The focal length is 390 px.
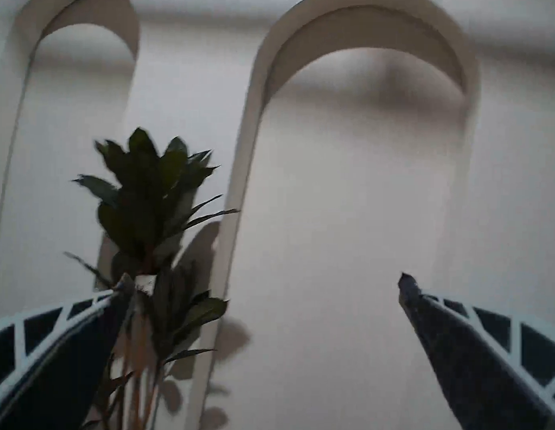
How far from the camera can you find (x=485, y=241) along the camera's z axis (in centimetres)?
122.2

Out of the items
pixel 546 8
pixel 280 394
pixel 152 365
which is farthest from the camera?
pixel 280 394

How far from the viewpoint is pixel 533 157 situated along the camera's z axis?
1181 millimetres

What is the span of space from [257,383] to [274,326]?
25.5 centimetres

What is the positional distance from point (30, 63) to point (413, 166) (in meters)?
1.940

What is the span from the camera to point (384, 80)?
1.462 metres

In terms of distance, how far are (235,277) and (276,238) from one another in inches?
9.51

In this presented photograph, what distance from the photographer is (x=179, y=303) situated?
55.19 inches

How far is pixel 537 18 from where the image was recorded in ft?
3.807

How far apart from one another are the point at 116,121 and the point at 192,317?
3.168 feet

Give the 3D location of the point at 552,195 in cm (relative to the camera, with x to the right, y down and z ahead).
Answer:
(88.7, -5.4, 116.9)

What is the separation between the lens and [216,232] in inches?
55.80

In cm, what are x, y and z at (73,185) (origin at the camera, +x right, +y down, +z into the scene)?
(-96.5, -13.0, 177.7)

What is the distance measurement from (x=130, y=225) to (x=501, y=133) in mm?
1238

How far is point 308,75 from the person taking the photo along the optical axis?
1529 mm

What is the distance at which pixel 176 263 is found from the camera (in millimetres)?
1454

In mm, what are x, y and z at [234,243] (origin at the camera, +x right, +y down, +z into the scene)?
(-178, 120, 1610)

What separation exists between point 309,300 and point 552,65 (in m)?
1.209

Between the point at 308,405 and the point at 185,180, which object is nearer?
the point at 185,180

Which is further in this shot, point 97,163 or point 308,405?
point 97,163

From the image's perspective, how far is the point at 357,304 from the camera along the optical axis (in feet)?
4.941

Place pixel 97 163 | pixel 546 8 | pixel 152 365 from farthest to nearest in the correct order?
pixel 97 163 → pixel 152 365 → pixel 546 8

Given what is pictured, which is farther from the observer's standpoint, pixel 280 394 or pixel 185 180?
pixel 280 394
